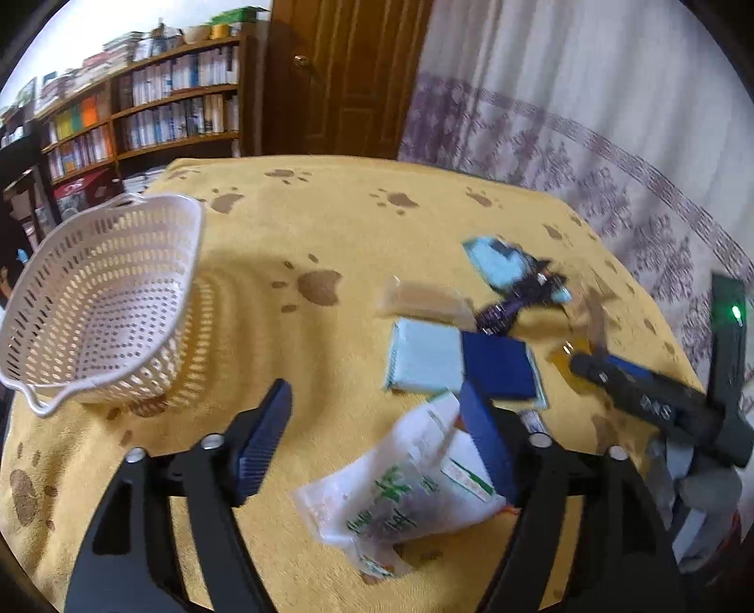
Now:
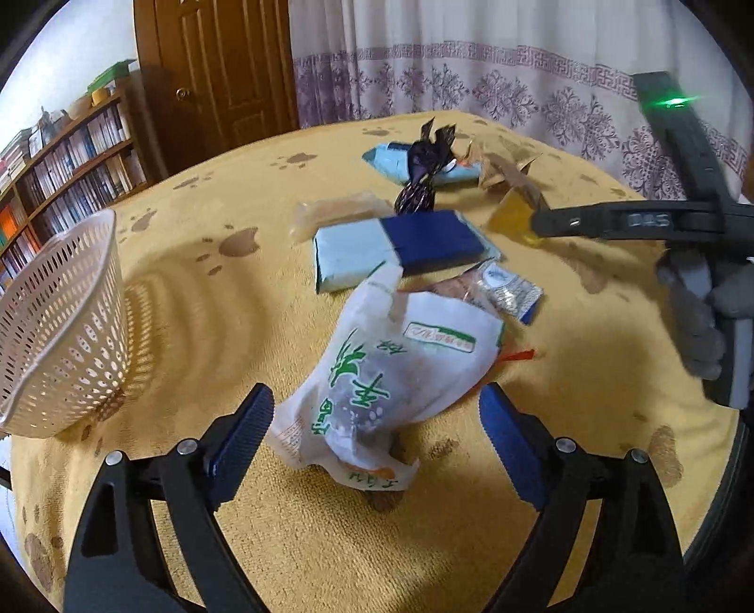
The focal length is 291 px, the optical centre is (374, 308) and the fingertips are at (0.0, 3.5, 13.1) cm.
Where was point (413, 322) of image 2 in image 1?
[452, 459]
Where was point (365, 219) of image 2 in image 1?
[448, 324]
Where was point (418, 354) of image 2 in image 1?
[447, 495]
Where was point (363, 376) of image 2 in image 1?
[403, 506]
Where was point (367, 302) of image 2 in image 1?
[424, 434]
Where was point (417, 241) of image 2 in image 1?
[485, 372]
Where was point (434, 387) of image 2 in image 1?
[452, 524]
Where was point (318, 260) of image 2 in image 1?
[394, 356]
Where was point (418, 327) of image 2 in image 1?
[454, 466]
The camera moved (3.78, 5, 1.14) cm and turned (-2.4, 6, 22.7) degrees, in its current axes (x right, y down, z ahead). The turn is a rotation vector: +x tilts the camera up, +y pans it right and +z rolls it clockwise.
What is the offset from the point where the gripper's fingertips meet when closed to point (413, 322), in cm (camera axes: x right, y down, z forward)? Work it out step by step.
In image 1: (452, 459)
Lens distortion: too large to triangulate
Depth ≈ 13.0 cm
Right of the camera = (x - centre x) · depth / focal length = (413 - 374) · 13.0 / 291 = 1.7 cm
Down from the camera = (y - centre y) · depth / focal length = (322 - 308) · 13.0 / 291 = 0.6 cm
Offset = (right, down, depth) - fingertips = (1.7, 0.6, 13.0) - (0.0, 3.5, 13.1) = (1.7, -2.9, -0.1) cm
Would closing now pinch that exact spot? no
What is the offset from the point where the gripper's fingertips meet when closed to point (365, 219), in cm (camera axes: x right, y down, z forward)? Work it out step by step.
In image 1: (448, 324)
Lens distortion: small
With the camera's turn undone = (448, 324) rotated by (2.4, -6, -22.7) degrees = (415, 289)
Shift in y = 289 - 219 = 70 px
Pixels from centre = 289 - 308 = -19 px
Depth = (focal length · move down - pixels from centre · move ahead) / shift = (291 · 5 - (-19) · 1.14) / 70 = (1455 - (-21.66)) / 70 = 1476.66 / 70 = 21.1 cm
Right of the camera ≈ -0.6 cm
Down from the camera ≈ -6.7 cm
Offset = (right, down, depth) - fingertips = (-0.6, -6.7, 21.1) - (0.0, 3.5, 13.1) = (-0.6, -10.2, 8.0) cm
Would closing now pinch that exact spot? no
